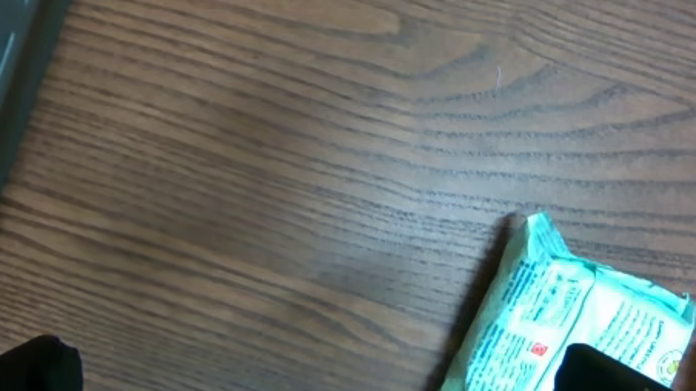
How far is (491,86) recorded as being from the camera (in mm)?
221

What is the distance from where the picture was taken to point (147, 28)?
0.214 metres

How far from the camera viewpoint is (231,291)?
211mm

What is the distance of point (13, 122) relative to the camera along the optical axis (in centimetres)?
19.5

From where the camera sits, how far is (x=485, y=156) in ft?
0.719

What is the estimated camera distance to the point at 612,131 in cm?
22.3

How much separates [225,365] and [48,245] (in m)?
0.092

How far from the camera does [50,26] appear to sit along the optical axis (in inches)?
7.93

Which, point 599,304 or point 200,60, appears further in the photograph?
point 200,60

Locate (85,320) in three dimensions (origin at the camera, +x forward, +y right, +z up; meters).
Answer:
(0.206, -0.113, -0.054)

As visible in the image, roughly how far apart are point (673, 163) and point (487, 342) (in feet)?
0.380

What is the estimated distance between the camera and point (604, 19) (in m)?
0.225

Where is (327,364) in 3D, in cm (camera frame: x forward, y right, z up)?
(21.2, -0.9, -7.1)

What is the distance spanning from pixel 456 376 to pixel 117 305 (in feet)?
0.468

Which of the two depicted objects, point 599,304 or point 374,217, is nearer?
point 599,304

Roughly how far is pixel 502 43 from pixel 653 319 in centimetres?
12.4

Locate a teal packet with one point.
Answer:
(558,342)
